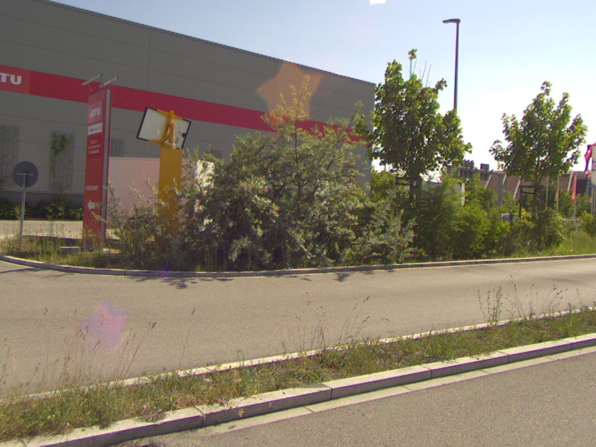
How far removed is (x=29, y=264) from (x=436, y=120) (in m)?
11.0

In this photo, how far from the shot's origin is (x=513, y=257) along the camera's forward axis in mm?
14650

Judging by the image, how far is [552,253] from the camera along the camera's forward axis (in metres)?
15.9

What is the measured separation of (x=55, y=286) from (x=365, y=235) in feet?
21.5

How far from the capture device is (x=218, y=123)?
28261 mm

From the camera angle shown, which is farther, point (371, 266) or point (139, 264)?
point (371, 266)

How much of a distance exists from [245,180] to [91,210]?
3988 mm

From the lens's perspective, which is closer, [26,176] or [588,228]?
[26,176]

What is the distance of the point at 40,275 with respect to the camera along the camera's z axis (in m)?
8.48

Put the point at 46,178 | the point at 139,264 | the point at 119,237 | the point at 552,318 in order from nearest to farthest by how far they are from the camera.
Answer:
the point at 552,318, the point at 139,264, the point at 119,237, the point at 46,178

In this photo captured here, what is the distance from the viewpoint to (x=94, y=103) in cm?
1171

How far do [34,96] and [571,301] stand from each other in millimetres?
20969

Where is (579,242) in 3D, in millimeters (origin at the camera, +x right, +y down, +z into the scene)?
(8988, 573, 18959)

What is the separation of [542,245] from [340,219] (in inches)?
259

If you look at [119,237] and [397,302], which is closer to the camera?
[397,302]

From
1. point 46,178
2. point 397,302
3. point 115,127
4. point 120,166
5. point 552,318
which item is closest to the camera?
point 552,318

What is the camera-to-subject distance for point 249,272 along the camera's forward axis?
982cm

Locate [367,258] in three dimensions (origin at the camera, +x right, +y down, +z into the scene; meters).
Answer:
(1.50, 0.73, 12.26)

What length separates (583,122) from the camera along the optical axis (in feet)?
64.0

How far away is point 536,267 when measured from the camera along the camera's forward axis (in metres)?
12.9

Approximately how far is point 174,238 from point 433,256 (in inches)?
267

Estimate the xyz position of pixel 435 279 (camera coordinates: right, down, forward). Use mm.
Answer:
(2471, 973, 10358)

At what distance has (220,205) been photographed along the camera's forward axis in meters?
10.9
